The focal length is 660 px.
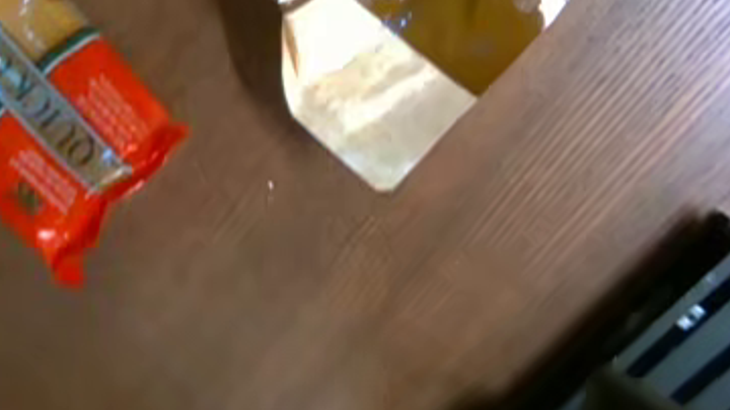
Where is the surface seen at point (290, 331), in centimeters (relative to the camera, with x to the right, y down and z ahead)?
(-3.3, 5.4, 28.7)

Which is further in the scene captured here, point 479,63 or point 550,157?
point 550,157

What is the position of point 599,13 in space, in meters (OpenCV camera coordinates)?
(0.081, -0.068, 0.243)

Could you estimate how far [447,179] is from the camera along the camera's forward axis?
26.4 cm

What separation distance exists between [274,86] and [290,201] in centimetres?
4.8

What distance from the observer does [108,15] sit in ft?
0.783

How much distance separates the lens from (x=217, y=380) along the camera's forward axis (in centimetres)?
29.6

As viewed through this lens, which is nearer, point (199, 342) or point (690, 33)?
point (690, 33)

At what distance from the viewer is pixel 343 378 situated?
295mm

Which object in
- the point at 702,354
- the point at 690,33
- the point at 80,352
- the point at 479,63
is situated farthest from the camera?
the point at 80,352

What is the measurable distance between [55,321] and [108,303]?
28 mm

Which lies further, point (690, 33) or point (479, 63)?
point (690, 33)

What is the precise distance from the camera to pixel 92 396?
0.299m

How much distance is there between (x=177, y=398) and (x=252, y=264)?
0.079m

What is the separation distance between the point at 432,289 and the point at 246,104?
107mm

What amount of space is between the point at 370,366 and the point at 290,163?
96 millimetres

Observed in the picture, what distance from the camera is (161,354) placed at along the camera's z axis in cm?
29.1

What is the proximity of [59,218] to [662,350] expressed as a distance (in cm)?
22.8

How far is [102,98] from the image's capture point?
21.8cm

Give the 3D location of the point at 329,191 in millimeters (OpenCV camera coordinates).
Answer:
(-15, -5, 265)

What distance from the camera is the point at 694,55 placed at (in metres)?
0.249

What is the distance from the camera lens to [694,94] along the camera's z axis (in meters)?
0.254

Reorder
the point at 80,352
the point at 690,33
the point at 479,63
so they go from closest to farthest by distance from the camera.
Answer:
the point at 479,63, the point at 690,33, the point at 80,352
